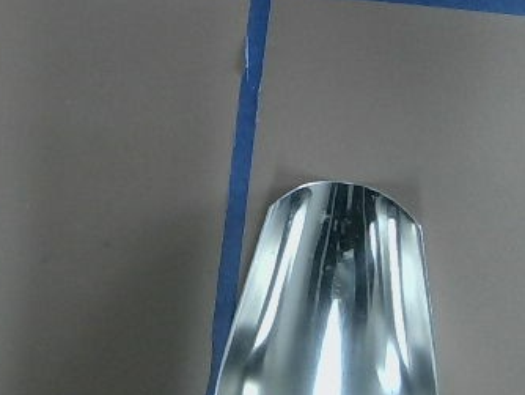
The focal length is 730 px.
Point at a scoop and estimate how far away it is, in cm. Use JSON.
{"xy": [332, 365], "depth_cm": 32.8}
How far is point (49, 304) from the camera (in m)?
0.36
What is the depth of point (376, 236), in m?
0.34
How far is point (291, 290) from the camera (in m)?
0.34
